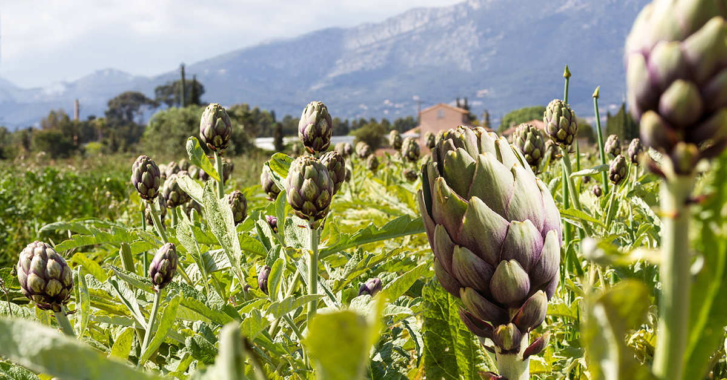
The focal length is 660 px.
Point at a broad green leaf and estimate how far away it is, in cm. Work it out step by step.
Pixel: (200, 158)
Endpoints: (188, 138), (215, 180)
Apparent span = sqrt((215 - 188)^2 + (180 - 138)^2) = 50 px
Physical span ≈ 8.6 cm
Depth = focal length * physical span / apparent span = 660 * 8.6 / 50 = 113.5 cm
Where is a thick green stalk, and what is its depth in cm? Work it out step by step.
Pixel: (150, 325)
Endpoints: (138, 368), (160, 290)
Apparent span = sqrt((160 - 138)^2 + (368 - 290)^2) = 81 px
Physical span ≈ 10.2 cm
Depth = focal length * physical span / apparent span = 660 * 10.2 / 81 = 83.1 cm
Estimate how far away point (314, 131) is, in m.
1.133
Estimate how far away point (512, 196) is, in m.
0.772
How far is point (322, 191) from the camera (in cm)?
85.9
